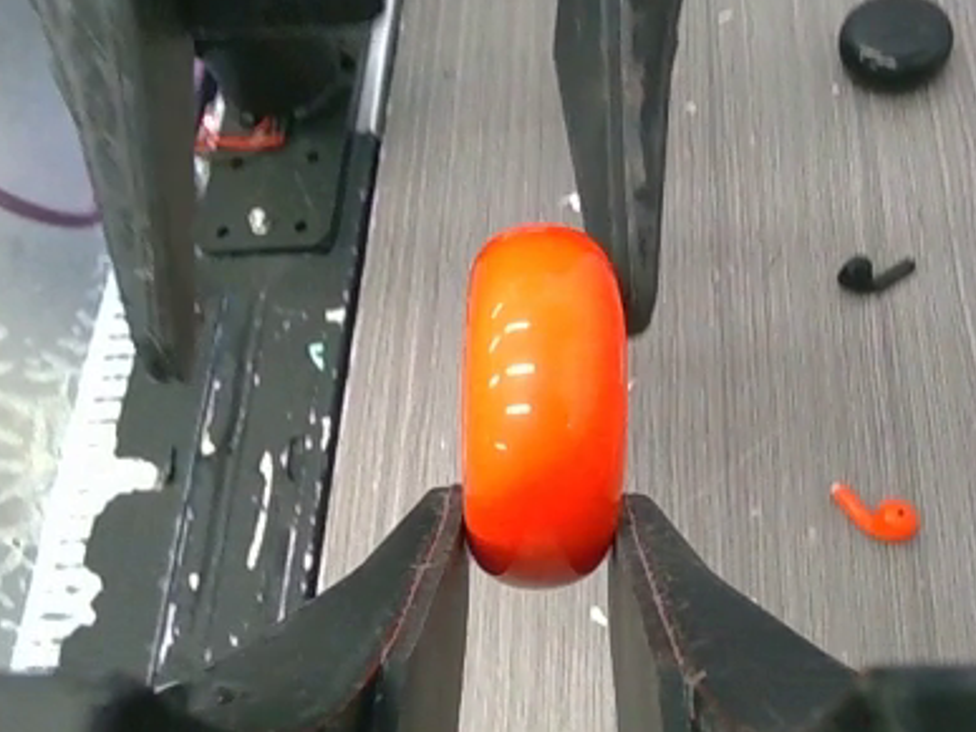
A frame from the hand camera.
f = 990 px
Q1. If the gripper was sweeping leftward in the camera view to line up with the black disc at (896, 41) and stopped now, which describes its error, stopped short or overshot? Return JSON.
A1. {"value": "overshot"}

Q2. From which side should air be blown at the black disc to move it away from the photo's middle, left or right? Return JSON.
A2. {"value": "left"}

